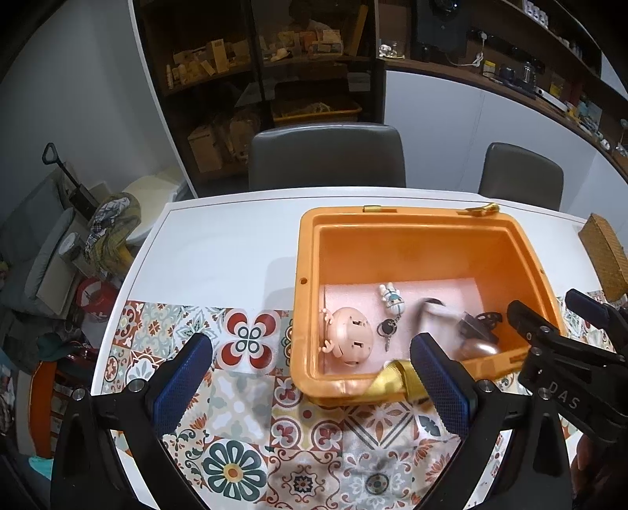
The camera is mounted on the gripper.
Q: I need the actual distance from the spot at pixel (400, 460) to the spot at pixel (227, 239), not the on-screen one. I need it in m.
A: Approximately 0.470 metres.
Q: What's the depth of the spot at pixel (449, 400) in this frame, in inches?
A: Roughly 2.7 inches from the viewpoint.
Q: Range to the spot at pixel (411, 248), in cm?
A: Its depth is about 28.7 centimetres.
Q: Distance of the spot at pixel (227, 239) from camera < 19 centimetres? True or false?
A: False
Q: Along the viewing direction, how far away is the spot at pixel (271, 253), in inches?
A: Roughly 16.7 inches.
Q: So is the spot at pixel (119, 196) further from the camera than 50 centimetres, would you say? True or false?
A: True
